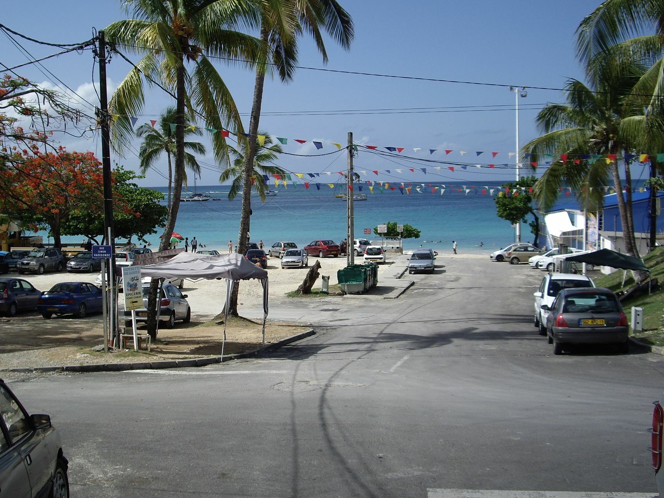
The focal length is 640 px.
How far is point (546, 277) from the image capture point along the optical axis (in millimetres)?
19808

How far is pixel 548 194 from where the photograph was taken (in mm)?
28192

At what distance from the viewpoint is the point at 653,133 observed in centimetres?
2187

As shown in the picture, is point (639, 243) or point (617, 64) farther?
point (639, 243)

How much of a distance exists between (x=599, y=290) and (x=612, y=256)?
8.53 meters

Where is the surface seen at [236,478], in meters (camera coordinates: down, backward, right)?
(2.19, -6.19, -0.91)

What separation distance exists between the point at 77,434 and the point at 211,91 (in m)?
12.1

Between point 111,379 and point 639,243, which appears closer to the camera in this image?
point 111,379

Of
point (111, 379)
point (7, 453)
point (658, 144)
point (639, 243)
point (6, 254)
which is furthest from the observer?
point (6, 254)

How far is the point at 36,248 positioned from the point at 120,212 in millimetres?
21533

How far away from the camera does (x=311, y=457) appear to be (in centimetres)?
689

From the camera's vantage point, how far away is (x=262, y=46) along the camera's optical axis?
17716 mm

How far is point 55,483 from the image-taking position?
4.99 m

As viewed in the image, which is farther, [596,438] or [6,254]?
[6,254]

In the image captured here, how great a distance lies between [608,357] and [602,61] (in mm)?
10258

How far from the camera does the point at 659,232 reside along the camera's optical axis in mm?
46591

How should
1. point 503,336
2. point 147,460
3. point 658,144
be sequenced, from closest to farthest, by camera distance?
1. point 147,460
2. point 503,336
3. point 658,144

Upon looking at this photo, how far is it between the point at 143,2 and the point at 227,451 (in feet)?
43.8

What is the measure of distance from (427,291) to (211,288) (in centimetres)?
1158

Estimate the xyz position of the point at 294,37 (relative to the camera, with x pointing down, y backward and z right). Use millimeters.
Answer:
(-6661, -20078, -1173)

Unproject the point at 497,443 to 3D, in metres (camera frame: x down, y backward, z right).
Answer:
(2.21, -7.45, 1.88)

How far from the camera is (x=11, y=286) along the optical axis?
2369cm

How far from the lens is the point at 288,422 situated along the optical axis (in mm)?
8450
